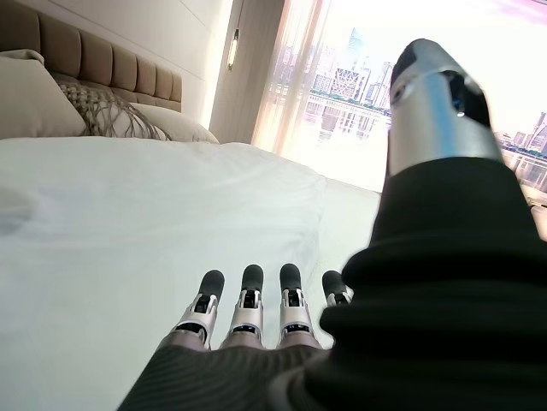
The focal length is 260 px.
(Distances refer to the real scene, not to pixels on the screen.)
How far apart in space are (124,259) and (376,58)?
2570 mm

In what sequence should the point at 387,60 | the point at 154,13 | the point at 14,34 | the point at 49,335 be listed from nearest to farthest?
the point at 49,335, the point at 14,34, the point at 154,13, the point at 387,60

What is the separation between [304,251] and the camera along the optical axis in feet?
1.20

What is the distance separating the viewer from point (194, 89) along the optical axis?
222.4cm

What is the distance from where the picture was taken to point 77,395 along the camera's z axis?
165 millimetres

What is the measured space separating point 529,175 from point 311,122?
75.57 inches

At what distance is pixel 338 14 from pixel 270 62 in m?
0.69

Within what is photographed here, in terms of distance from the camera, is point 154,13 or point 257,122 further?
point 257,122

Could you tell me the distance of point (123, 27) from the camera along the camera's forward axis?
133.6 centimetres

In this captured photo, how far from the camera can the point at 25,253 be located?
23.9 centimetres

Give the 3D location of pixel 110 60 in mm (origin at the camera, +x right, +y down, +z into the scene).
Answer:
(-733, -686, 1233)

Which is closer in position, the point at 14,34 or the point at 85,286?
the point at 85,286

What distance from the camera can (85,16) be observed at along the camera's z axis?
44.46 inches

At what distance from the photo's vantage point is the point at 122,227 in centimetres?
29.5

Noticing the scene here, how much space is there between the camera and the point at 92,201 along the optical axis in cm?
32.5

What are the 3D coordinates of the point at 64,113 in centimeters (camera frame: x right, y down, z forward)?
(-61.8, -28.7, 80.4)

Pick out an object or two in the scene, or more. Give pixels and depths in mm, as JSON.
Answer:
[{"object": "flat duvet", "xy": [129, 223], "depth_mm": 305}]

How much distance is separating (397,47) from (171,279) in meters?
2.59
